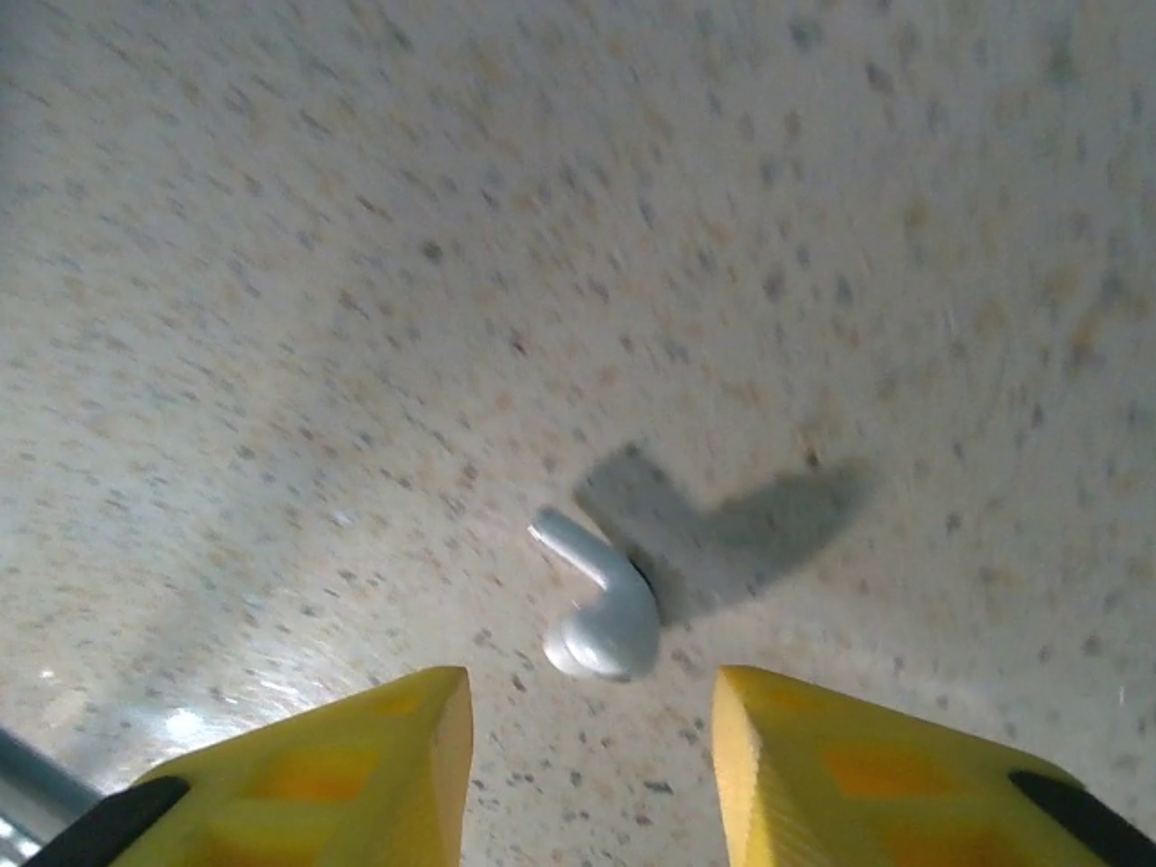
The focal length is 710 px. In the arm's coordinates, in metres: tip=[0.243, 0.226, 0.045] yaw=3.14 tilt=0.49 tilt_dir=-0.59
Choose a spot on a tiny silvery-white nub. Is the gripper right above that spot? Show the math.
Tiny silvery-white nub: at (607, 636)
Spot straight below the gripper: (669, 604)
Offset right in the picture ≈ -0.008 m
Offset up in the picture ≈ -0.005 m
Picture right, in the arm's axes = (cos(yaw), sin(yaw)) = (cos(3.14), sin(3.14)) = (-1.000, 0.002)
Picture up, in the arm's axes = (-sin(yaw), cos(yaw)) = (-0.002, -1.000)
Move = offset right * picture right + offset up * picture up = -0.008 * (-1.000, 0.002) + (-0.005) * (-0.002, -1.000) = (0.008, 0.005) m
Target = tip + move = (0.243, 0.226) + (0.008, 0.005) = (0.251, 0.231) m
Distance to move = sqrt(0.008^2 + 0.005^2) = 0.009 m
Lined up (within 0.02 m)? 0.009 < 0.02, so yes
